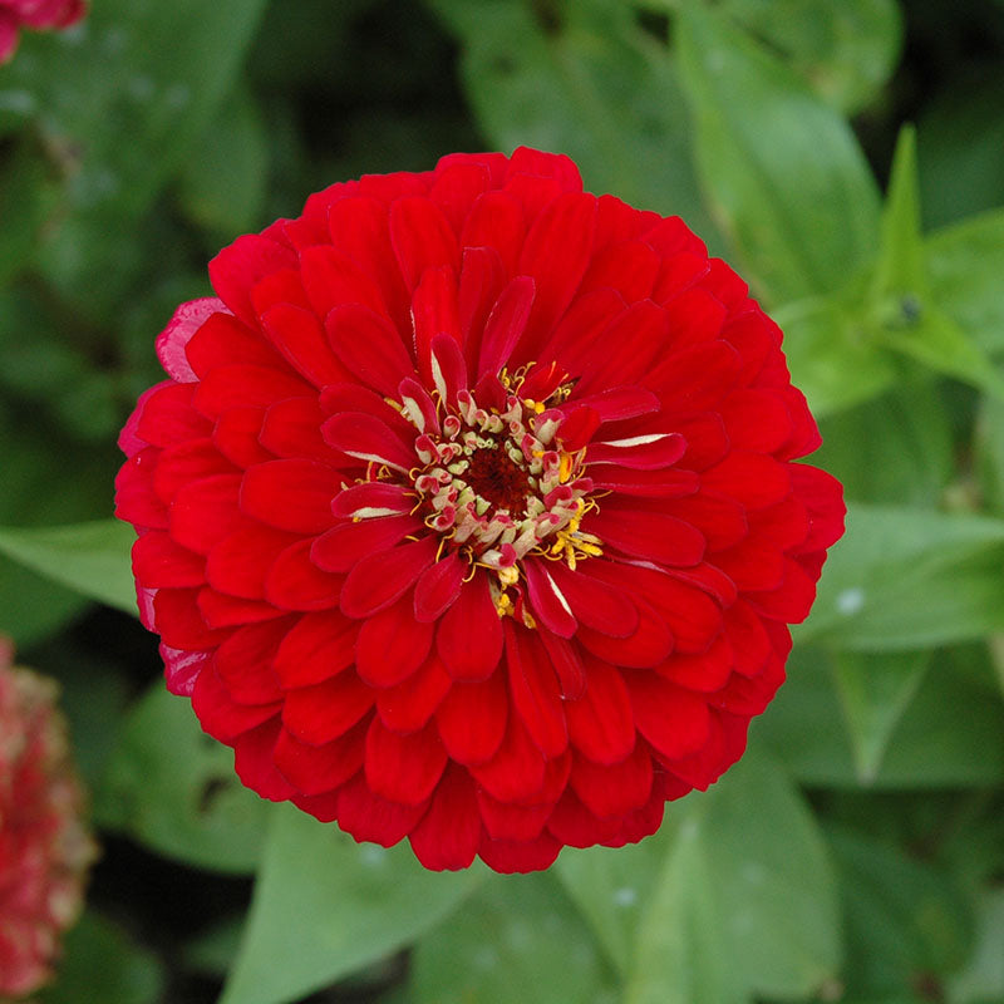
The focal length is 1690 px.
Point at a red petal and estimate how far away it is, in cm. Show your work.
Position in the image: (557, 256)
Endpoints: (531, 343), (575, 193)
Size in pixels = sqrt((575 - 531)**2 + (343 - 193)**2) = 156 px
True size ~ 1.7 cm
Distance = focal length * true size / size in pixels = 1690 * 1.7 / 156 = 18.4 cm
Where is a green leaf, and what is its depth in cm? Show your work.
Position in the image: (180, 791)
Endpoints: (124, 726), (247, 871)
Size in pixels = sqrt((247 - 124)**2 + (871 - 726)**2) = 190 px
True size ~ 3.0 cm
Distance = focal length * true size / size in pixels = 1690 * 3.0 / 190 = 26.7 cm
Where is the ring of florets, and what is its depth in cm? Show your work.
Position in the image: (503, 485)
Endpoints: (438, 397), (571, 567)
Size in pixels = sqrt((571 - 438)**2 + (567 - 397)**2) = 216 px
True size ~ 2.5 cm
Distance = focal length * true size / size in pixels = 1690 * 2.5 / 216 = 19.6 cm
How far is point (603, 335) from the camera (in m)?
0.188
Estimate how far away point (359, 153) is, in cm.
32.5
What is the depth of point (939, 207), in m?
0.324
